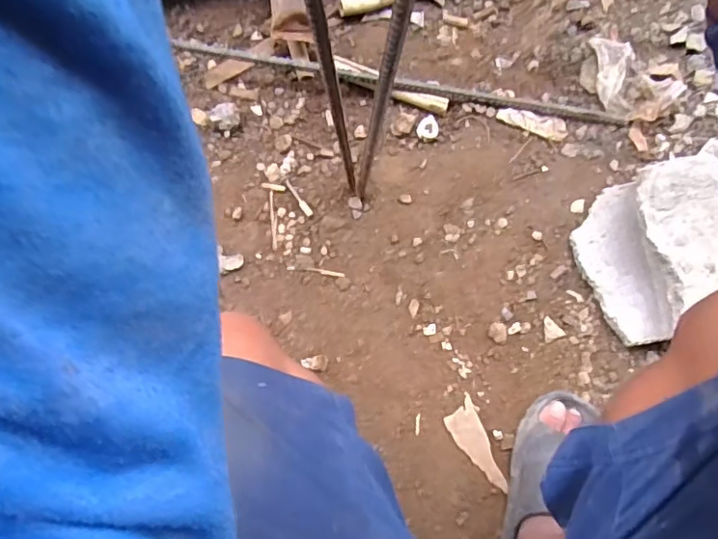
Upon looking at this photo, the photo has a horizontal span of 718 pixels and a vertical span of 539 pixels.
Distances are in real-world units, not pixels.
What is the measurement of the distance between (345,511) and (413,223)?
1.348 feet

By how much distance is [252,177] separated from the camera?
761 millimetres

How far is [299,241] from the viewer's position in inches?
29.33

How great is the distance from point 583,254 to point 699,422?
43.5 cm

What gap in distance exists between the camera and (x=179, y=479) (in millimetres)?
135

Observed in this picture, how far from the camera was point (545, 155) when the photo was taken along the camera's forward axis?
29.82 inches

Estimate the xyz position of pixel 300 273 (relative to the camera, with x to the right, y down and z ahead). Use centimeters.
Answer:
(-7.5, 0.5, 73.7)

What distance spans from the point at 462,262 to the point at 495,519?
1.023ft

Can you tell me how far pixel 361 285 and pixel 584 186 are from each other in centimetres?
31.3

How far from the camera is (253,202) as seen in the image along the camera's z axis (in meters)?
0.755

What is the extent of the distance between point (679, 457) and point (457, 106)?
55.1 cm

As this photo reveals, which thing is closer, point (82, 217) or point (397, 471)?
point (82, 217)

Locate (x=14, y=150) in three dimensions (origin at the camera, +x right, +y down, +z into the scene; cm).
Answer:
(-5.5, -1.9, 9.3)

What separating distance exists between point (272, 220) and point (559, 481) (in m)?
0.478

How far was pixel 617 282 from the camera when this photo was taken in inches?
27.29

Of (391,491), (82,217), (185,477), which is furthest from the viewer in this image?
(391,491)

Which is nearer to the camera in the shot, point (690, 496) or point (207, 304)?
point (207, 304)

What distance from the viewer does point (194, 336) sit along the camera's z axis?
0.142 meters

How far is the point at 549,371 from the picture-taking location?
2.333 feet

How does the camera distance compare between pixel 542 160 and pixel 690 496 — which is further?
pixel 542 160

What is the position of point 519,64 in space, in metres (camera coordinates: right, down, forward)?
(0.218, -0.279, 0.783)

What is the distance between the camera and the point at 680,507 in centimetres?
31.2

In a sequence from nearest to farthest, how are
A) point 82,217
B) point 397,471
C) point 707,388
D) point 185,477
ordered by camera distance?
point 82,217
point 185,477
point 707,388
point 397,471
